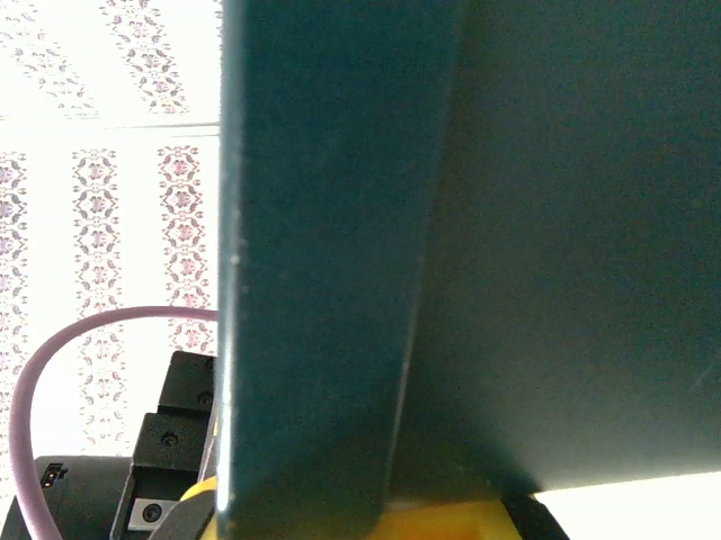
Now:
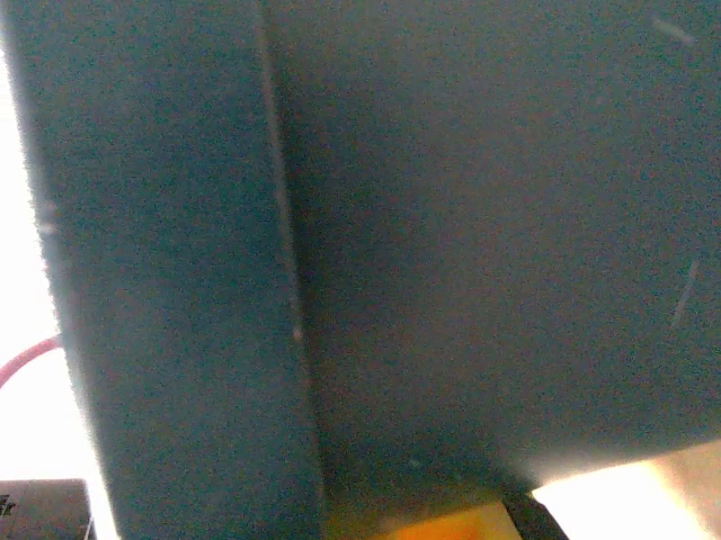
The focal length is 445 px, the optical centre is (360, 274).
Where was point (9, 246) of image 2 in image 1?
[55, 298]
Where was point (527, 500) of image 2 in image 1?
on the gripper
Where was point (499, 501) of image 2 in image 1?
on the gripper
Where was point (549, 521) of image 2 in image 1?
on the gripper
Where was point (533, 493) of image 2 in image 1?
on the gripper
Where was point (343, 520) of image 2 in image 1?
on the gripper
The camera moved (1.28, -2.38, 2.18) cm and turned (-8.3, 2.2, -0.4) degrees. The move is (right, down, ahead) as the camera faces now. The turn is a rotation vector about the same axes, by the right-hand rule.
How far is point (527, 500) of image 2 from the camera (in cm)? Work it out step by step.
In image 1: it moves with the camera, so can't triangulate
Depth ≈ 6.2 cm
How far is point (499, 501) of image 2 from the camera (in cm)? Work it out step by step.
In image 1: it moves with the camera, so can't triangulate
Depth ≈ 6.1 cm
